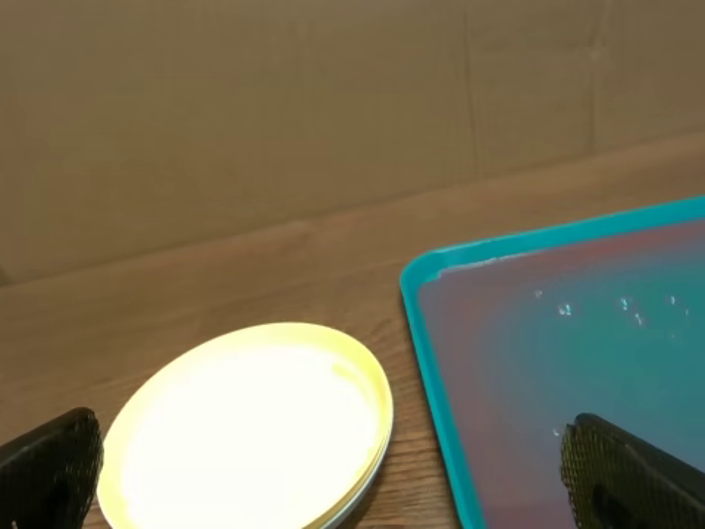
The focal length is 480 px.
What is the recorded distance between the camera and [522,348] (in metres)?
0.335

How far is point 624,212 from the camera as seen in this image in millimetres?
437

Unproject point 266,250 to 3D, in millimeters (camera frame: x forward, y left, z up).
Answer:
(563, 102, 17)

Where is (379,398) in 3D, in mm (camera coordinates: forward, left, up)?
(307, -17, -86)

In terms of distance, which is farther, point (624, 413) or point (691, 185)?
point (691, 185)

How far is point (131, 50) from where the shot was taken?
1.713 ft

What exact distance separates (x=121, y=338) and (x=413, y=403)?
1.005ft

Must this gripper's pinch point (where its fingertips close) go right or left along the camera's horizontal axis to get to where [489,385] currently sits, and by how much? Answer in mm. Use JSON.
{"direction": "right", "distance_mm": 93}

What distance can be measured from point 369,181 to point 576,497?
543 mm

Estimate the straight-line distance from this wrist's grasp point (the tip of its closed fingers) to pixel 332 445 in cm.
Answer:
20.8

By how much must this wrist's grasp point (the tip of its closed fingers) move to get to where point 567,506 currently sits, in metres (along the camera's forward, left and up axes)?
(0.141, -0.110, -0.085)

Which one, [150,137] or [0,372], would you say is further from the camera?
[150,137]

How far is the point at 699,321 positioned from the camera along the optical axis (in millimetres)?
322

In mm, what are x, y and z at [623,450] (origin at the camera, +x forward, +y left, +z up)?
(79, -45, -31)

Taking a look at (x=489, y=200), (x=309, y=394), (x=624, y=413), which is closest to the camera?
(x=624, y=413)

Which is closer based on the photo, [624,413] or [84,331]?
[624,413]

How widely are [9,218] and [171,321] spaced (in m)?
0.327

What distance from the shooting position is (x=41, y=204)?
1.974 feet

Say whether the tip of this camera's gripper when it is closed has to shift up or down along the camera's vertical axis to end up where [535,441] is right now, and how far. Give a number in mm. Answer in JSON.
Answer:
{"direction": "down", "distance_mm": 65}

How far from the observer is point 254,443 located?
12.01 inches

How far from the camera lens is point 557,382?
303 mm

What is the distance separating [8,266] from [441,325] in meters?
0.611

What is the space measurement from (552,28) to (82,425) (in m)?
0.610

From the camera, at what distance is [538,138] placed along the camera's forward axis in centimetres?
60.2

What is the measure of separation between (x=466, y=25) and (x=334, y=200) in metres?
0.253

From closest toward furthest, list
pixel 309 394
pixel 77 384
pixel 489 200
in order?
1. pixel 309 394
2. pixel 77 384
3. pixel 489 200

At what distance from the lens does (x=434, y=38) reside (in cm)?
53.9
